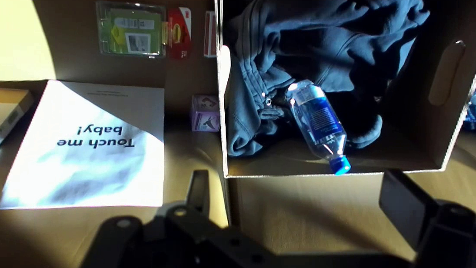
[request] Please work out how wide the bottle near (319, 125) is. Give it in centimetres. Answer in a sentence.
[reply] To grasp the bottle near (319, 125), the gripper must open about 6.6 centimetres.
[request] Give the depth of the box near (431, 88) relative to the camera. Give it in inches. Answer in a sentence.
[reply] From the lens, the box near (431, 88) is about 21.5 inches away.
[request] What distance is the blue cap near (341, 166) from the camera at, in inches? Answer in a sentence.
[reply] Along the camera's viewing axis, the blue cap near (341, 166) is 21.3 inches out.
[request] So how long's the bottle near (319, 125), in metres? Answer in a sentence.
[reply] At full length, the bottle near (319, 125) measures close to 0.184 metres.
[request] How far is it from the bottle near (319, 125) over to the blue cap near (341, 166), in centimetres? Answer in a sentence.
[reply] The distance from the bottle near (319, 125) to the blue cap near (341, 166) is 7.9 centimetres.
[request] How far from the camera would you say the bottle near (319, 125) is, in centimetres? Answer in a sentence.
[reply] In camera coordinates, the bottle near (319, 125) has a depth of 55.1 centimetres.
